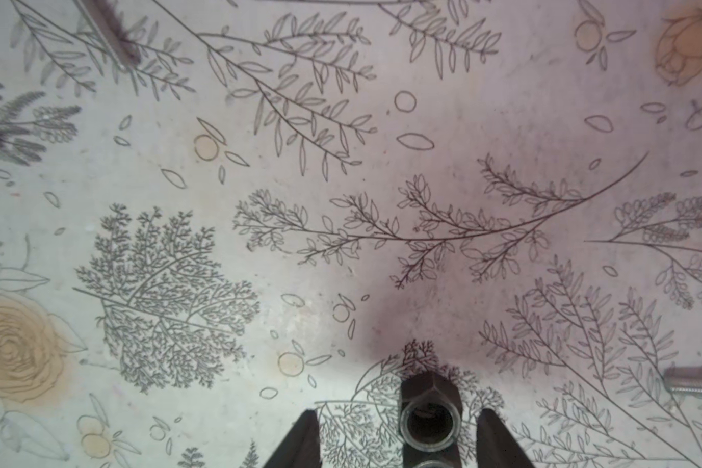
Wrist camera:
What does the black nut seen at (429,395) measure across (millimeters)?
20 mm

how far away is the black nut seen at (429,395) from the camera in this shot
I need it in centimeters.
11.2 cm

